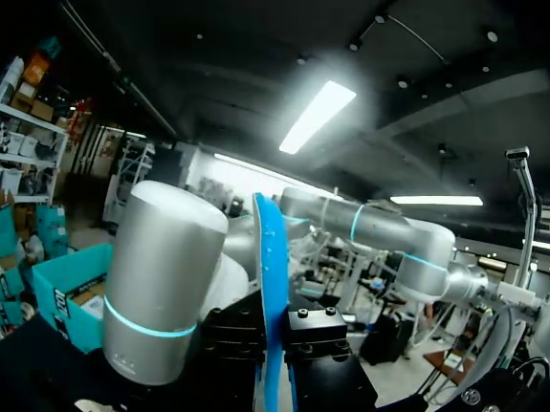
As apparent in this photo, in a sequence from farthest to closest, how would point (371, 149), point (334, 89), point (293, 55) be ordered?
point (371, 149) → point (293, 55) → point (334, 89)

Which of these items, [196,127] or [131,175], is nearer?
[131,175]

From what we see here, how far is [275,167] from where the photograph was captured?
464.4 cm

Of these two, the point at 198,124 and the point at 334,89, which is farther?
the point at 198,124

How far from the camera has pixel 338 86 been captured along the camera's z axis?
1.50 metres

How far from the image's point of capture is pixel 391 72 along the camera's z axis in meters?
1.52

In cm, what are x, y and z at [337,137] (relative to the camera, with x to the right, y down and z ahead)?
(103.2, -115.8, 313.6)

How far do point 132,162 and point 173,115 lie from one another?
4.355 feet

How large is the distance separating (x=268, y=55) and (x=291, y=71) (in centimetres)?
35.2

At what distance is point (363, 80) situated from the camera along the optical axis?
184.6 cm

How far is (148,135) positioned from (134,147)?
2.128 feet

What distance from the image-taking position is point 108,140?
3055 millimetres

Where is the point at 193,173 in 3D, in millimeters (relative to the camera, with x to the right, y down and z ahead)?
(-1933, -797, 4528)

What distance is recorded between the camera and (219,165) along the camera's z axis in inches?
181.89

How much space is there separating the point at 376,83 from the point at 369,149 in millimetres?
1374

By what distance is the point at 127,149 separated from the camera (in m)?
3.30

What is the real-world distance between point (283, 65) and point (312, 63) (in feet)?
1.22

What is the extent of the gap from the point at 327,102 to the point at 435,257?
1822mm

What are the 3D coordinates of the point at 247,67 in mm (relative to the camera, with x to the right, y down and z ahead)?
(-363, -1875, 2242)

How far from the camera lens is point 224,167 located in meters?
4.62

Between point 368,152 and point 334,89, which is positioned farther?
point 368,152

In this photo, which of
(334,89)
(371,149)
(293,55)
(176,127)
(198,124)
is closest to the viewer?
(334,89)

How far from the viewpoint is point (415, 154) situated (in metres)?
2.45
